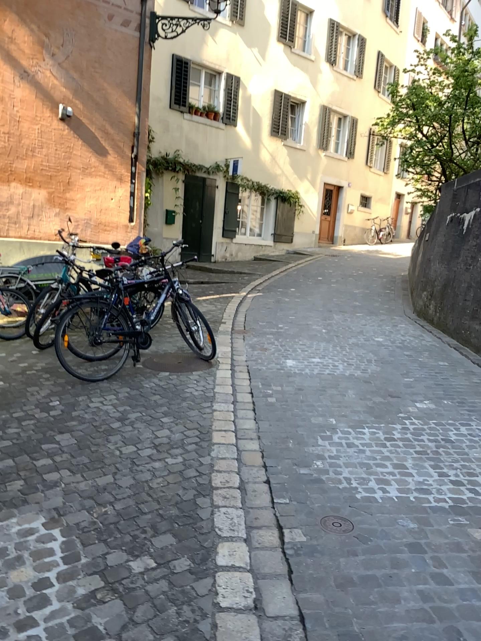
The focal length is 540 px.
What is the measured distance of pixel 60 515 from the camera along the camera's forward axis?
8.31ft

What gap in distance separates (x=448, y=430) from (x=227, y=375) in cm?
191

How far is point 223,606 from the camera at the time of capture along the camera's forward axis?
1.96 metres

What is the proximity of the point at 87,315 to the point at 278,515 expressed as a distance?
281 centimetres

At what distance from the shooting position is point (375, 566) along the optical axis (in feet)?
7.55

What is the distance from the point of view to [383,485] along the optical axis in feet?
9.89

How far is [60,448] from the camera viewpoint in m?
3.29

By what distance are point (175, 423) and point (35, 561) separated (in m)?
1.57

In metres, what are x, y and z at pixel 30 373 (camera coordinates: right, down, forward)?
(-1.89, 0.49, 4.79)

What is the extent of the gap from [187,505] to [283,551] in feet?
1.73

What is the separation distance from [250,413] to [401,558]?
180 cm

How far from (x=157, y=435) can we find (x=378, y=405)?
1.85 m

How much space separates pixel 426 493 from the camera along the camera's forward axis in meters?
2.94

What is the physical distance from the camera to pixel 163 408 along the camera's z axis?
3973mm

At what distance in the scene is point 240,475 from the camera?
303 cm

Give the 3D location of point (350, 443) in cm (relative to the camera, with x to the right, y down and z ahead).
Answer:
(73, 83, 358)

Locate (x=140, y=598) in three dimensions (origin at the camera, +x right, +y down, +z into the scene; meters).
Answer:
(-0.38, 1.04, 1.99)

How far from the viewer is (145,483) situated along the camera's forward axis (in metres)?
2.84
